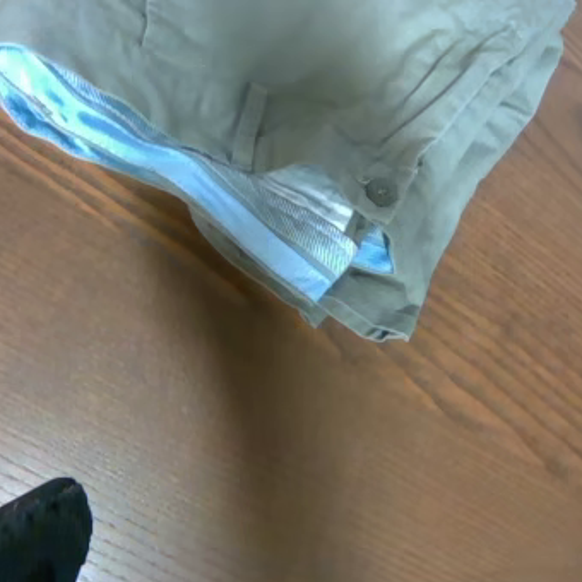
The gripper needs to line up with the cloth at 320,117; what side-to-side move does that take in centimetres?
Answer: 1.8cm left
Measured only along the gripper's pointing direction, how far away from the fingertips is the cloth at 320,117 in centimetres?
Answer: ~23.9cm
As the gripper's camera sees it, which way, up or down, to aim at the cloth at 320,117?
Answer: up
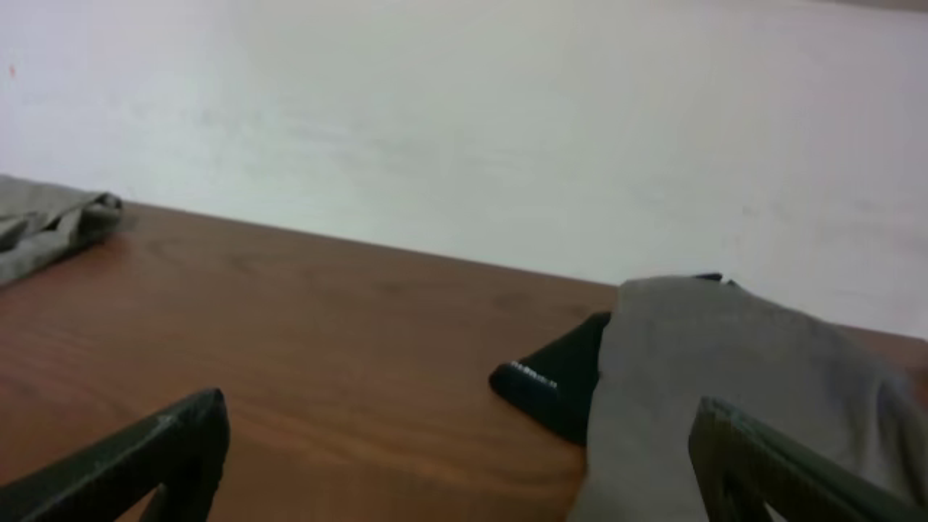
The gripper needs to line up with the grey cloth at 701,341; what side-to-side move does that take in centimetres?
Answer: 22.7cm right
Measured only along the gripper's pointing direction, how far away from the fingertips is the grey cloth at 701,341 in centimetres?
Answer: ~30.1cm
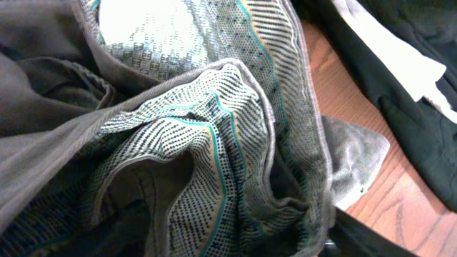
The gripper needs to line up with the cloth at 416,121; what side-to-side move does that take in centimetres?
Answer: 24.0cm right
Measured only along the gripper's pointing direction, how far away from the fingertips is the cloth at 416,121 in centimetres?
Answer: ~20.0cm
